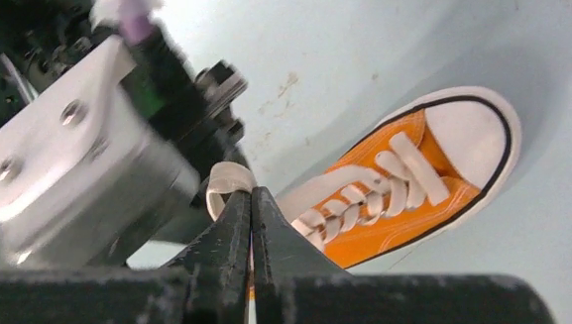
> So how far away from us is point column 309, row 127 in this picture, in mm? Return JSON.
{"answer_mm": 368}
> In terms of distance from the camera, by what margin does point column 270, row 128 exceed point column 155, row 78, in mm? Return JSON.
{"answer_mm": 287}
> How far does point column 101, row 181 lie from the point of view of this shot, in mm? Return JSON.
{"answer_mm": 88}
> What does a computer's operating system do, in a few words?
Manages its hardware and programs
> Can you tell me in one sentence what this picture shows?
An orange sneaker with white laces and a white toe cap lies on a pale surface, with a dark gripper holding its lace and blurry metal and black equipment at the left.
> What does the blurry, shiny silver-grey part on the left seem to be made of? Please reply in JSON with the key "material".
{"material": "metal"}
> Check whether the distance from the camera to the sneaker at column 413, row 176 is below 200 mm. Return JSON.
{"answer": false}
